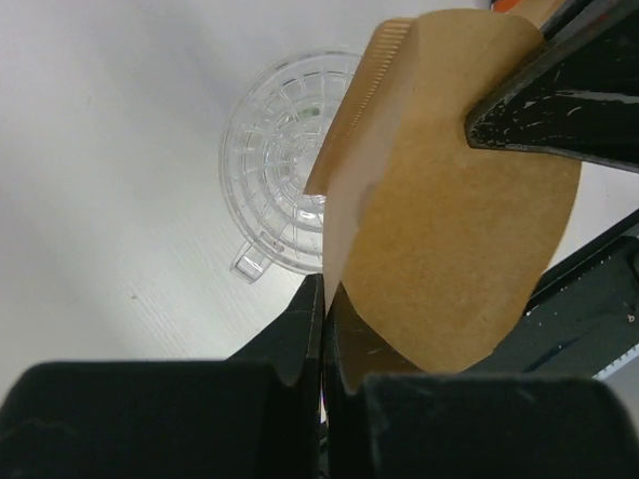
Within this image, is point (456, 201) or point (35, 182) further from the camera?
point (35, 182)

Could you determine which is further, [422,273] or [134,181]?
[134,181]

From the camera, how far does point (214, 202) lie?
39.0cm

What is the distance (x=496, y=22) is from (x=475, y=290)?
0.09 meters

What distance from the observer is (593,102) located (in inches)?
4.66

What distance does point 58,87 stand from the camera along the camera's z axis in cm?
35.3

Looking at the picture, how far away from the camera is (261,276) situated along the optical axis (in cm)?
40.9

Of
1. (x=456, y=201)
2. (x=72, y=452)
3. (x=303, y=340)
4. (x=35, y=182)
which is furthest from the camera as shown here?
(x=35, y=182)

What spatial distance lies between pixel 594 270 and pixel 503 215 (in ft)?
1.30

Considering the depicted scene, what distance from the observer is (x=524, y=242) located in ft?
0.51

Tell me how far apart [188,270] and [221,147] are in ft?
0.39

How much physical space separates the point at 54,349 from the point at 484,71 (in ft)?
1.39

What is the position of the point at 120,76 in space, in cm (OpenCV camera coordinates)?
(-17.1, -14.1, 36.0)

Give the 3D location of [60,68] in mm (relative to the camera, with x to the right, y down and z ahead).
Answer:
(-219, -144, 351)

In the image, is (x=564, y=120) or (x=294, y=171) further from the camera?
(x=294, y=171)

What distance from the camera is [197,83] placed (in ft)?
1.22

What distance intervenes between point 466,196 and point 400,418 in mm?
130

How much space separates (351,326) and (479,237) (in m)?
0.08

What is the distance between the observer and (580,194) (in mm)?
449

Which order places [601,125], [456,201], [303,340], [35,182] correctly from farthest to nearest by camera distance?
[35,182]
[456,201]
[601,125]
[303,340]

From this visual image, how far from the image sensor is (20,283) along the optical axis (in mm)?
374

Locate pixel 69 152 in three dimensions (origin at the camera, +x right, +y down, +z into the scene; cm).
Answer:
(-21.7, -7.5, 36.3)

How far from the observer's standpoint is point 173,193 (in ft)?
1.26
